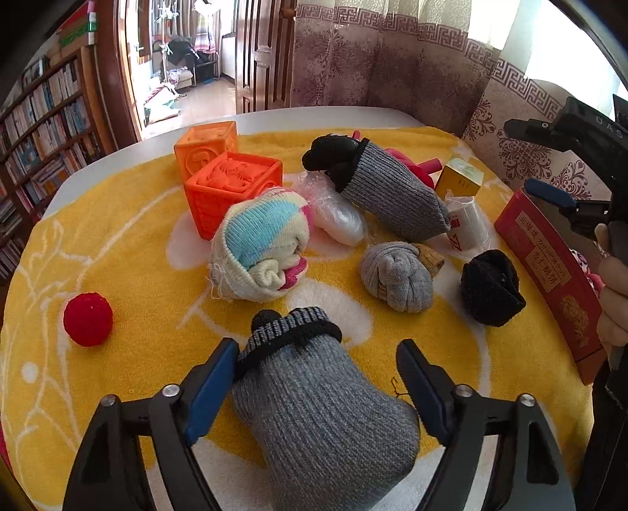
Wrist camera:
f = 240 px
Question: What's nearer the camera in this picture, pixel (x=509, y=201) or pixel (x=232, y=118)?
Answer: Pixel (x=509, y=201)

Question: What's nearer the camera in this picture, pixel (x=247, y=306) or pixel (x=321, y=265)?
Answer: Pixel (x=247, y=306)

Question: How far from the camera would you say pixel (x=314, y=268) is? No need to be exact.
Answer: ~169 mm

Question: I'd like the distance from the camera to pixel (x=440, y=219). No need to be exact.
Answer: ~157 mm

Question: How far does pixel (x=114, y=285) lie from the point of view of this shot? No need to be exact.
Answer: ~141 mm

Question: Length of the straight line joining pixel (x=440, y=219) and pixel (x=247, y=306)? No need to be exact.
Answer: ~147 mm

